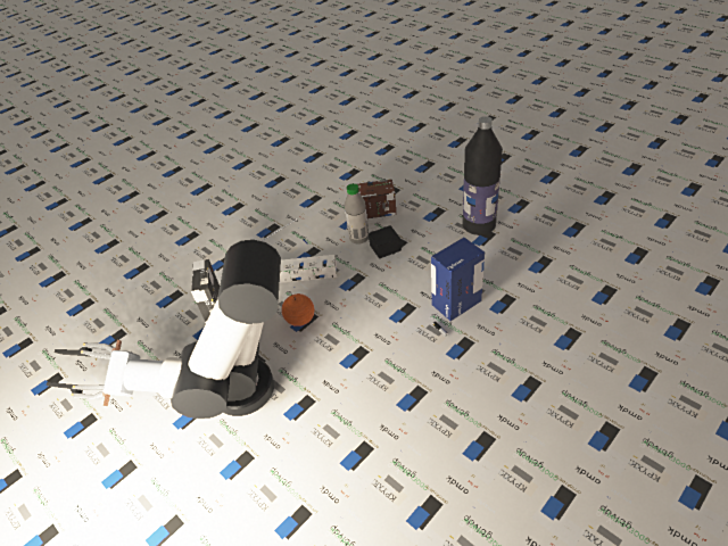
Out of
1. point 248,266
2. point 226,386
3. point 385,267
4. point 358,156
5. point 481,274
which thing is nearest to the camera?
point 248,266

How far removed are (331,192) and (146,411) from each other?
801mm

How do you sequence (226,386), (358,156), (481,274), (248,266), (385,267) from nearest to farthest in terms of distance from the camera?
(248,266), (226,386), (481,274), (385,267), (358,156)

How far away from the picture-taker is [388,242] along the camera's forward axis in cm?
142.3

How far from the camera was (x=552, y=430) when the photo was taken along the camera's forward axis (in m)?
1.07

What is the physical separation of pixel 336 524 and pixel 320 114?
1.44 m

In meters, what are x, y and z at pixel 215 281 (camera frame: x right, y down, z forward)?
(-0.334, 0.019, 1.272)

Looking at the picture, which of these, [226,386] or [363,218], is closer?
[226,386]

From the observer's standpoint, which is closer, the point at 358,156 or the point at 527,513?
the point at 527,513

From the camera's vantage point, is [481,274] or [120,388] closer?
[120,388]

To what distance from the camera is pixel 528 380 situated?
3.773 ft

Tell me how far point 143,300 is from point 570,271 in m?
1.05

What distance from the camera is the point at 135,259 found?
1540 millimetres

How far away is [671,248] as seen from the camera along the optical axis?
54.06 inches

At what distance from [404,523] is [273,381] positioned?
39.8 centimetres

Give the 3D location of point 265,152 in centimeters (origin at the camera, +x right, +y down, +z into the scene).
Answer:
(-32.4, -39.5, 186.1)

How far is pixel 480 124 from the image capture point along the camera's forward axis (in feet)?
4.22

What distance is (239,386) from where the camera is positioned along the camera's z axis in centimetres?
109.8

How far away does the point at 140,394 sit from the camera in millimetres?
1220

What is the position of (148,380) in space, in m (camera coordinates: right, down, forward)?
(-0.401, 0.200, 1.052)

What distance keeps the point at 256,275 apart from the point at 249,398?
1.108 ft

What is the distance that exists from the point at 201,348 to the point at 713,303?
1087mm

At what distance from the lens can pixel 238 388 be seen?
1103 millimetres
